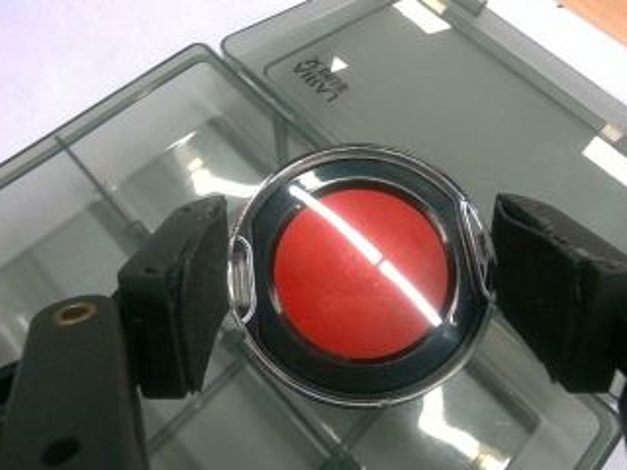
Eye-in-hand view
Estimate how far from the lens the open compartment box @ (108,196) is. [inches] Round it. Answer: 7 inches
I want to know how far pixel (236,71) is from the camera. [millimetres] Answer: 214 millimetres
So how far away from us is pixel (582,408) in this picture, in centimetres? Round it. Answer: 15 centimetres
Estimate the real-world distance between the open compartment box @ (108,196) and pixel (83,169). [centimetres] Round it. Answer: 2 centimetres
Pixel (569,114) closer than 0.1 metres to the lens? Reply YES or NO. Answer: NO
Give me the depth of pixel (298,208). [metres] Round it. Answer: 0.09 metres
